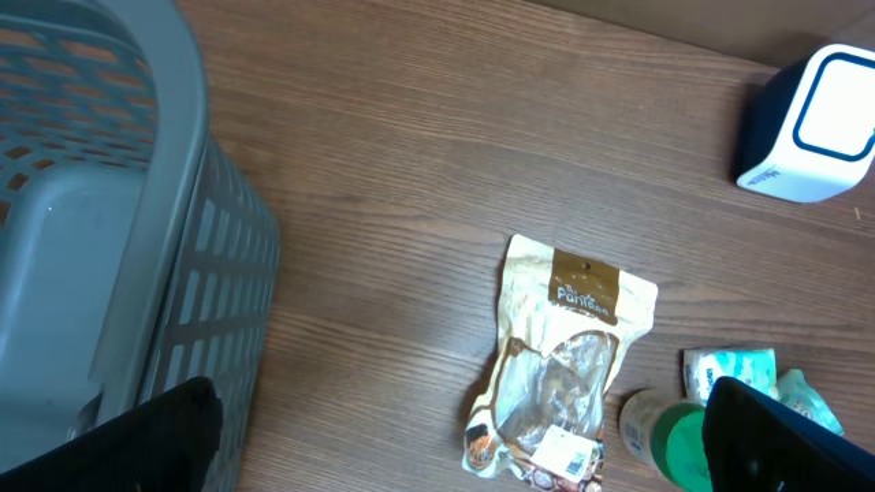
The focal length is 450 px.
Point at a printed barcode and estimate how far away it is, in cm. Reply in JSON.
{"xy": [576, 465], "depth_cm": 38.8}
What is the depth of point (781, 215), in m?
0.459
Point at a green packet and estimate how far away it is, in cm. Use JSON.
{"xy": [708, 362], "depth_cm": 41.0}
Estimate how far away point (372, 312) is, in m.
0.428
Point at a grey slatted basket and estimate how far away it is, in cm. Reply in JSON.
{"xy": [141, 233], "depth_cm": 15.4}
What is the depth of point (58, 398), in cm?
37.9
